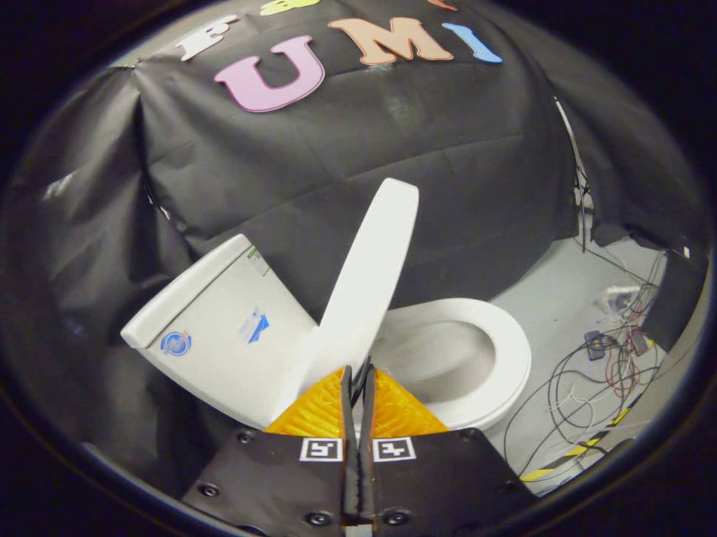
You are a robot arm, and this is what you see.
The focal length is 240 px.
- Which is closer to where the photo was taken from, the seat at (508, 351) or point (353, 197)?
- The seat at (508, 351), it seems.
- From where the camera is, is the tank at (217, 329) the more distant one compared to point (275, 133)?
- No.
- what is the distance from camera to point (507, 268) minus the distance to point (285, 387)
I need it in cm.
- It's 39.0 cm farther away.
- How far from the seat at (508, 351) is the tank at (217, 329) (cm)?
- 44.7 cm or so.
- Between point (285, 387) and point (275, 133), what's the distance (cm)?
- approx 67.3 cm
